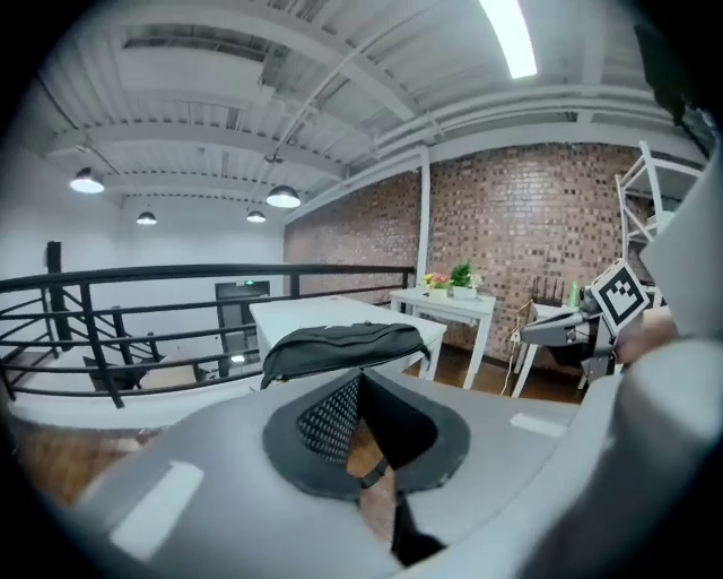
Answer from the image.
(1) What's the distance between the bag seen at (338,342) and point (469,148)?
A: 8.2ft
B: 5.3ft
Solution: A: 8.2ft
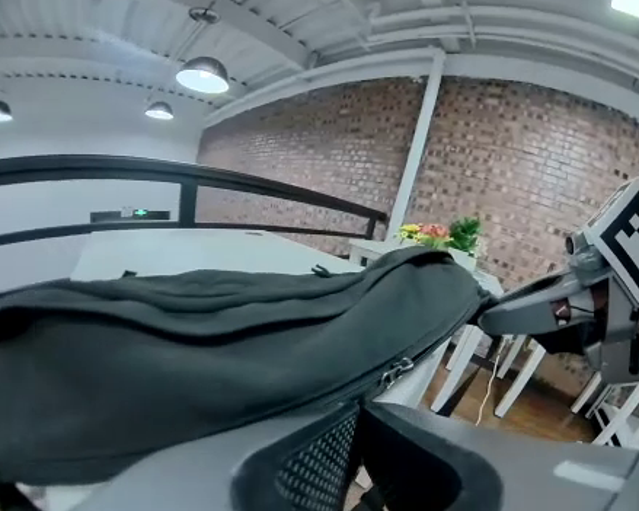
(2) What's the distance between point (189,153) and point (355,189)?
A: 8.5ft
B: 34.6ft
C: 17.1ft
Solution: C: 17.1ft
